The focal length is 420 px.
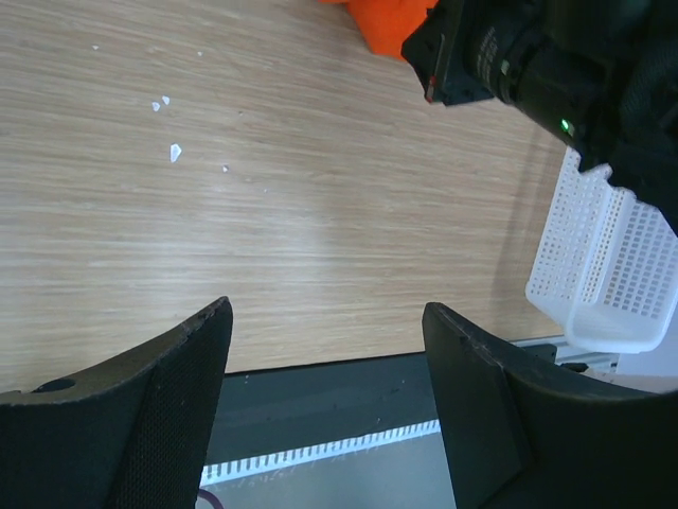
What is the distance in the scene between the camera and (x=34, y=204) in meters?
0.336

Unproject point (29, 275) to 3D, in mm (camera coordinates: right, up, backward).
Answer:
(-260, -15, -344)

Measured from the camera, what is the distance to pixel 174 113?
369 millimetres

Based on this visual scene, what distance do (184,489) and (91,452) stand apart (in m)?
0.047

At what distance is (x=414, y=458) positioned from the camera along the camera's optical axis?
1.967 feet

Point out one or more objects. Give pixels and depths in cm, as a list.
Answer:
- basket [609,266]: 71.1 cm
- t-shirt [392,21]: 41.8 cm

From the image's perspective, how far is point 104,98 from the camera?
13.46 inches

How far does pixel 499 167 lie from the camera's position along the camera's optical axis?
559 mm

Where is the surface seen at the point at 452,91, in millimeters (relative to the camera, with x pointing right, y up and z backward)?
(84, 123, -308)

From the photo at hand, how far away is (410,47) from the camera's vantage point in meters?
0.354

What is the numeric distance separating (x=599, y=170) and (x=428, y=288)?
10.67 inches

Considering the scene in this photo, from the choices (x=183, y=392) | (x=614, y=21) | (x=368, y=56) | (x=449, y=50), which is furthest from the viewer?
(x=368, y=56)

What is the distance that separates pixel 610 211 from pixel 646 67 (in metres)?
0.586

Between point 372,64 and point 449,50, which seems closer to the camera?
point 449,50

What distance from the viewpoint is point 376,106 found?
457mm

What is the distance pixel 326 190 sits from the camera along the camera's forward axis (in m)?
0.452

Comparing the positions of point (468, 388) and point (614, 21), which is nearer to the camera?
point (468, 388)

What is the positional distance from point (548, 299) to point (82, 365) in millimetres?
571
